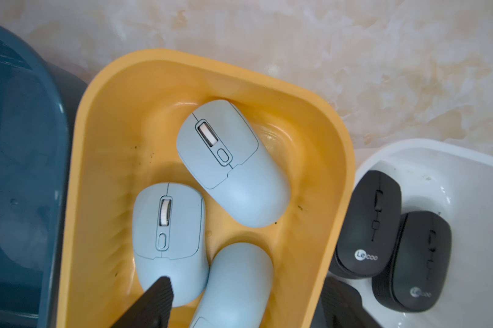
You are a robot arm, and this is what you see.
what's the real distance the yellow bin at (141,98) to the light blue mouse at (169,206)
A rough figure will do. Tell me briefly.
The distance is about 0.08 meters.

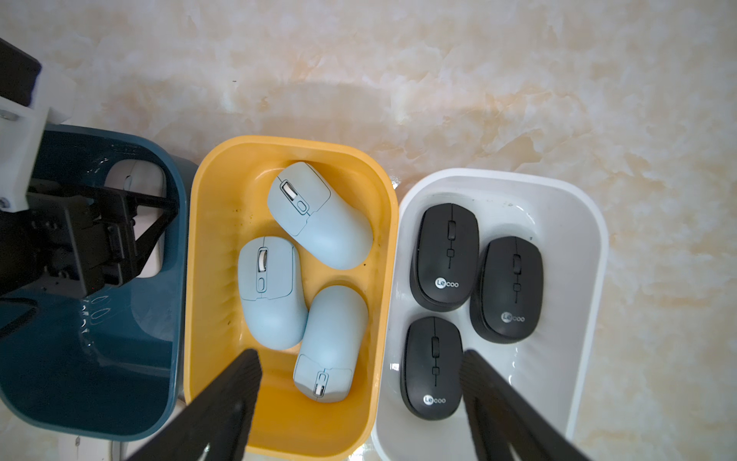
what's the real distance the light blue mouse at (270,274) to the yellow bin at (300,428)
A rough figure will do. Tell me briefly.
The distance is about 0.13 meters.

